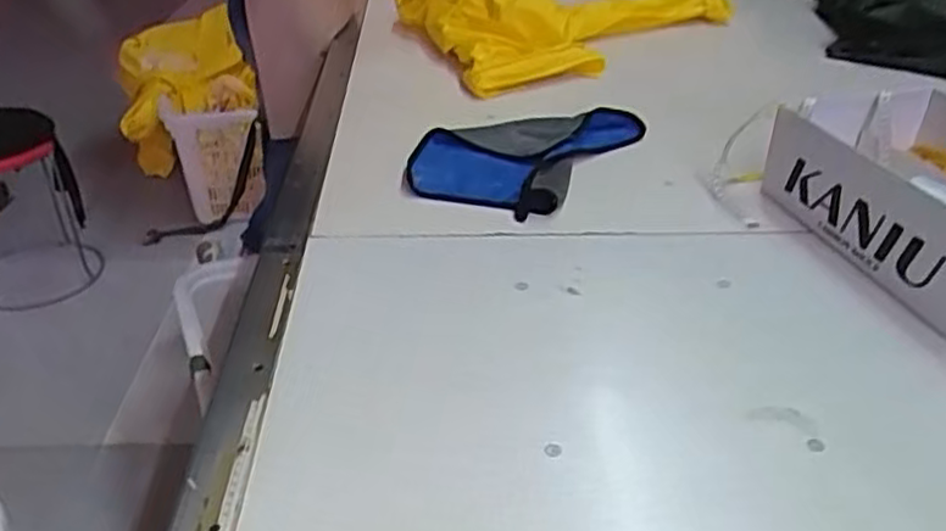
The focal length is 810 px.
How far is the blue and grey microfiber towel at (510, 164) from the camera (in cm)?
114.8
